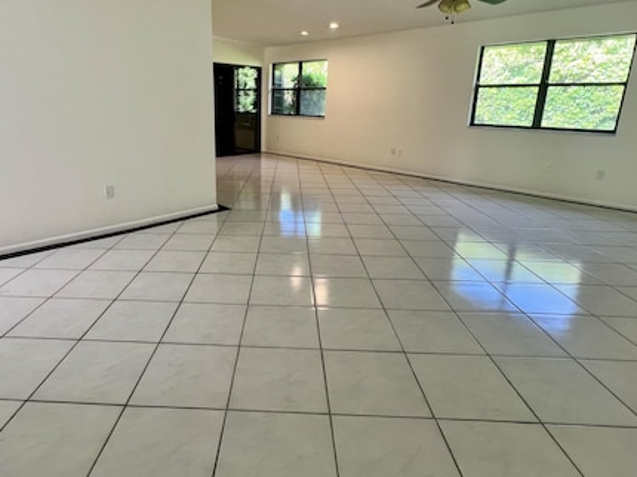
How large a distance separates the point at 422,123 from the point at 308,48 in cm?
291

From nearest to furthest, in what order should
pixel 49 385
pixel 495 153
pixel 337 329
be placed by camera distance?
pixel 49 385 → pixel 337 329 → pixel 495 153

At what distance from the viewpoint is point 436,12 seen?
4.96 meters

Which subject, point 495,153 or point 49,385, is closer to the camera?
point 49,385

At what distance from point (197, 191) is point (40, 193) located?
4.82ft

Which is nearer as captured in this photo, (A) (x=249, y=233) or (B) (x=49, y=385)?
(B) (x=49, y=385)

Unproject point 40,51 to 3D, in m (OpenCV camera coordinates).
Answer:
(-2.12, -1.43, 2.48)

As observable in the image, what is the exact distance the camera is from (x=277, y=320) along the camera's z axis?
2177mm

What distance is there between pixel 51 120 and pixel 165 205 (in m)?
1.27

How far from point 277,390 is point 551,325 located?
1.68 meters

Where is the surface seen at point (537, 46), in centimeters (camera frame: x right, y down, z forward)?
(292, -264, 524)

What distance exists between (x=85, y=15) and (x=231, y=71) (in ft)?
17.9

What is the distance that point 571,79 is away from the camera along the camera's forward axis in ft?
16.7

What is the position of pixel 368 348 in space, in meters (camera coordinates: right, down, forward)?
(0.23, 0.55, 2.01)

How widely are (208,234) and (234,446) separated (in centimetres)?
227

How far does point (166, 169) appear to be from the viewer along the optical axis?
3.54 m

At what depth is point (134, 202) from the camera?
3.38 metres

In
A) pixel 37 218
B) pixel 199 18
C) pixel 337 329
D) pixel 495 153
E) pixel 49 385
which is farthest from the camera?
pixel 495 153

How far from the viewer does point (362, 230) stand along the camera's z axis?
3791mm

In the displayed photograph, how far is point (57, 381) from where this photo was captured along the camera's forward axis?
62.7 inches

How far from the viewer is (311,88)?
7.63 metres

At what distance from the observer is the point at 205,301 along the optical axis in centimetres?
230

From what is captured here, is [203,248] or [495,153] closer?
[203,248]
